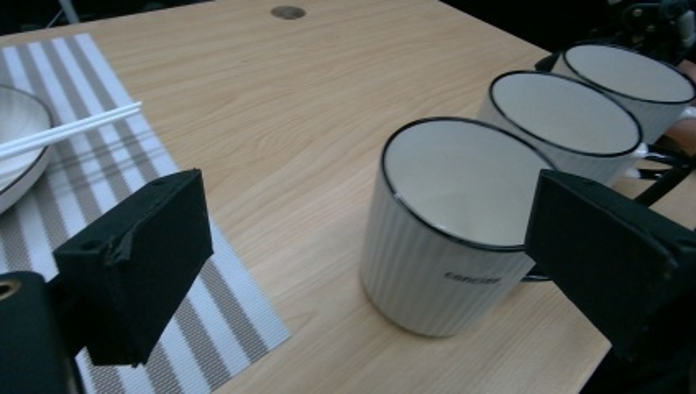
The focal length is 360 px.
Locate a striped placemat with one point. column 123, row 173
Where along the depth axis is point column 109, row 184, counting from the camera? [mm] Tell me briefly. 267 mm from the camera.
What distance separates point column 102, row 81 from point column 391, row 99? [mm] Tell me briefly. About 294 mm, straight-line.
